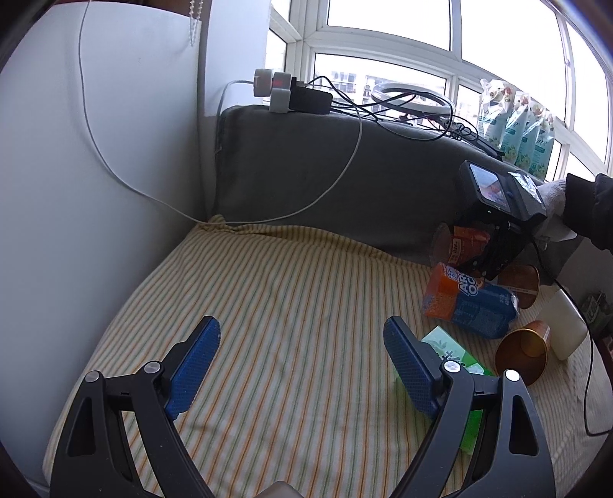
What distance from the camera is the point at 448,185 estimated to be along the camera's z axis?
301 mm

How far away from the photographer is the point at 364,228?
36.6cm

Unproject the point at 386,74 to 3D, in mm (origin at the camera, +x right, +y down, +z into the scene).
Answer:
(383, -820, 790)

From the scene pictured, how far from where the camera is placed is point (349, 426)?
149mm

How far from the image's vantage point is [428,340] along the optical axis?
159 mm

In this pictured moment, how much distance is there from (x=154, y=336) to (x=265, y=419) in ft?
0.452

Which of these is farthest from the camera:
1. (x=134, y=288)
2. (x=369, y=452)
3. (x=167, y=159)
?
(x=167, y=159)

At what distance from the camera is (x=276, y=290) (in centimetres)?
27.1

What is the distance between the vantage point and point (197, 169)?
0.383 meters

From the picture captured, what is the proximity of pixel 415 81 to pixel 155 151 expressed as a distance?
1095 millimetres

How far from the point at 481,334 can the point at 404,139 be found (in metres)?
0.272

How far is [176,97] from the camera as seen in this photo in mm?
266

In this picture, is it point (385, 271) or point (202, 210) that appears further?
point (202, 210)

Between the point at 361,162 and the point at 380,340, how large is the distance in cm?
23.8

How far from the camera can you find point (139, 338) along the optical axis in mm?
189

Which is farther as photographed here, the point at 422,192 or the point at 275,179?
the point at 275,179

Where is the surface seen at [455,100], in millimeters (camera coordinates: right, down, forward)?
(703, -708, 736)

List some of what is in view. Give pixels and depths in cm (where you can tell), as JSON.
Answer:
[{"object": "green box", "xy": [456, 356]}, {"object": "white container", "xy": [563, 326]}, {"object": "striped cushion", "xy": [268, 307], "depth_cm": 24.9}, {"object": "grey backrest", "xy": [326, 172], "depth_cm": 33.3}, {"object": "blue-orange Arctic Ocean bottle", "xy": [469, 301], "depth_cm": 19.8}, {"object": "copper cup", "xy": [523, 356]}]
